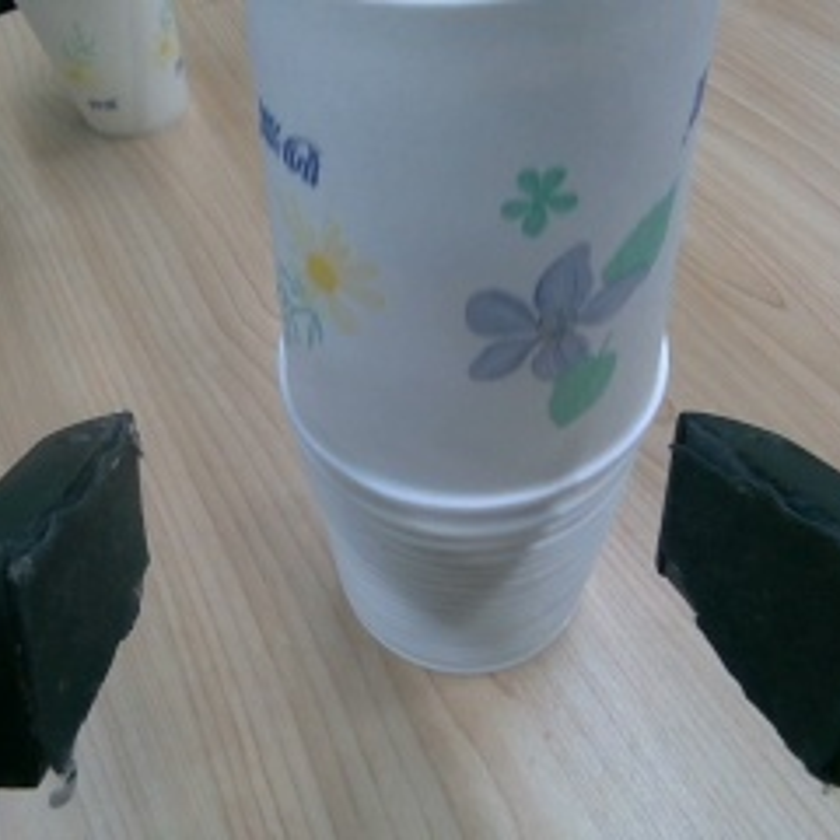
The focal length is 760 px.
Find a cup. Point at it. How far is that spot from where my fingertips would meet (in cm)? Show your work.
Where the fingertips would meet: at (401, 463), depth ≈ 11.2 cm
Cup: at (481, 124), depth ≈ 7.8 cm
Ahead = object depth − fingertip depth = 7.8 − 11.2 = -3.4 cm
Right of the fingertips ≈ 0.6 cm
Down from the fingertips ≈ -3.7 cm
Straight-line distance = √(ahead² + right² + down²) = √((-3.4)² + 0.6² + (-3.7)²) = 5.1 cm
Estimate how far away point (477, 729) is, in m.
0.203
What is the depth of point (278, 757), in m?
0.206
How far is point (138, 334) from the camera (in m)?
0.296
